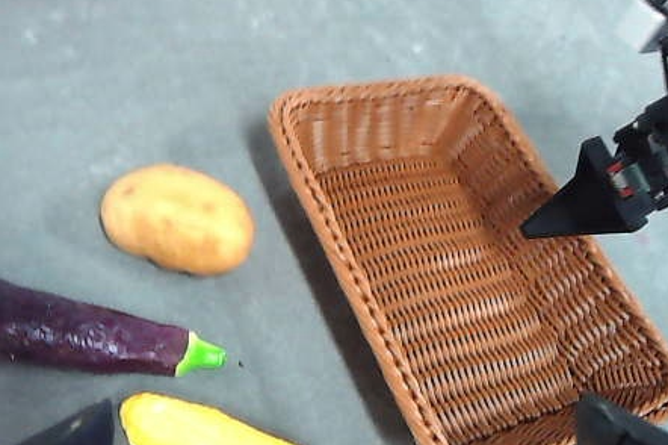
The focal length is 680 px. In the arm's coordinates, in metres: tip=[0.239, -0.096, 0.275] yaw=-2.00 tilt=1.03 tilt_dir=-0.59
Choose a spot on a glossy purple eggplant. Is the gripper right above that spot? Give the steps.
Glossy purple eggplant: pixel (41, 327)
Going straight down, the gripper lands: below the image
Gap right in the image ≈ -0.108 m
Gap up in the image ≈ 0.143 m
Image right, in the arm's axes = (cos(yaw), sin(yaw)) = (cos(-2.00), sin(-2.00)) = (-0.416, -0.909)
Image up, in the arm's axes = (-sin(yaw), cos(yaw)) = (0.909, -0.416)
Move = gap right × image right + gap up × image up = -0.108 × (-0.416, -0.909) + 0.143 × (0.909, -0.416) = (0.175, 0.039) m
Goal = tip + move = (0.239, -0.096) + (0.175, 0.039) = (0.414, -0.057) m
Distance to move = √(0.175² + 0.039²) = 0.179 m
Lined up (within 0.02 m)? 0.179 ≥ 0.02, so no
